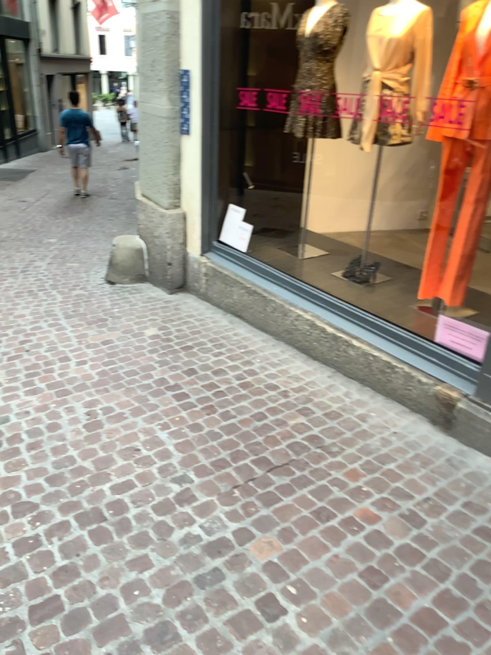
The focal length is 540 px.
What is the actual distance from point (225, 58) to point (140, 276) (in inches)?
78.1

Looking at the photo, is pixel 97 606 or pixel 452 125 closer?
pixel 97 606

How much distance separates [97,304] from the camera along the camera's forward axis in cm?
443

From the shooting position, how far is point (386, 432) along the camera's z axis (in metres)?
2.71

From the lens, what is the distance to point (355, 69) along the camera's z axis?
4469 millimetres

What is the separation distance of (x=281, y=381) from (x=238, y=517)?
114cm

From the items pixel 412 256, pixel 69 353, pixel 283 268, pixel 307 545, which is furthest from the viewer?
pixel 412 256

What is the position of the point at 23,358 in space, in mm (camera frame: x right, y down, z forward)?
(-1442, 246, 3523)

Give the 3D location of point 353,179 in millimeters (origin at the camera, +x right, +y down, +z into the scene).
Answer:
(978, -1274, 4883)

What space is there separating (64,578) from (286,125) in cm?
293

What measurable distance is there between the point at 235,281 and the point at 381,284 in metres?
1.06

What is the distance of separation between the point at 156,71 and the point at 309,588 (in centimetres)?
388

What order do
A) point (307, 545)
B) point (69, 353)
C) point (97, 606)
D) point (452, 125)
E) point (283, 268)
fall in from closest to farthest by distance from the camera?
point (97, 606), point (307, 545), point (452, 125), point (69, 353), point (283, 268)

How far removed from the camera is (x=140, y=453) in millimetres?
2580

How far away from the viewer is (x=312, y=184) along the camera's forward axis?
4.75 m

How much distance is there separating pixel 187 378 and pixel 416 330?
1361mm

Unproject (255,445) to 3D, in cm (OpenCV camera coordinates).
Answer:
(5, 61, 264)

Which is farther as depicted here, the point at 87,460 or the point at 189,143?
the point at 189,143

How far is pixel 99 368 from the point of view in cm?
339

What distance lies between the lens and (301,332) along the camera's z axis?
139 inches

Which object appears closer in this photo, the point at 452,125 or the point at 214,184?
the point at 452,125

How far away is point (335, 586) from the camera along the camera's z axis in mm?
1859

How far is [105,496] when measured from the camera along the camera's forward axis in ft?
7.52
